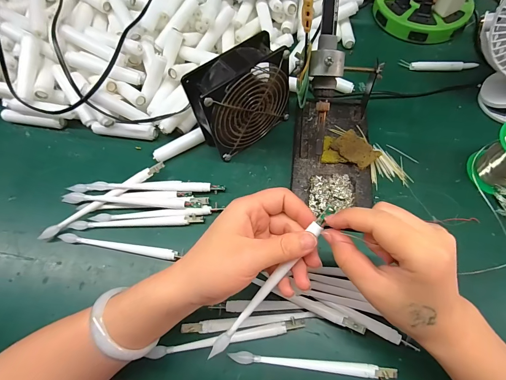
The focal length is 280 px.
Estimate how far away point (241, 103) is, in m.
0.33
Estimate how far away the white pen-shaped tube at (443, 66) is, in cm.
45.3
